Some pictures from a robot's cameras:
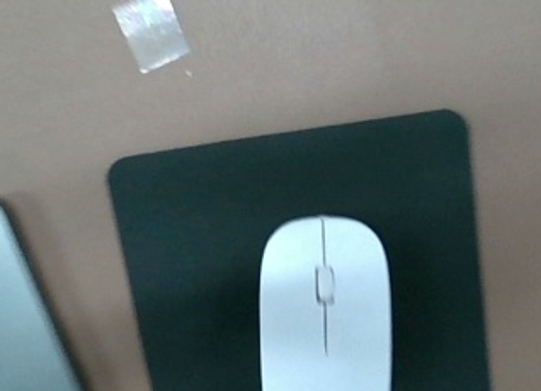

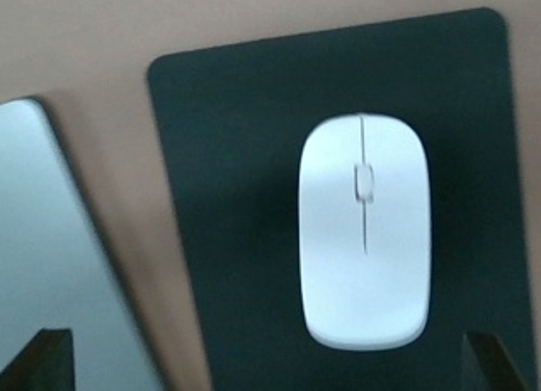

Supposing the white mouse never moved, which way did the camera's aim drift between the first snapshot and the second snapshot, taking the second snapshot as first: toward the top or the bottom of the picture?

the top

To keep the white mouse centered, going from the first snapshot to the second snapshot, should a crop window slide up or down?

up

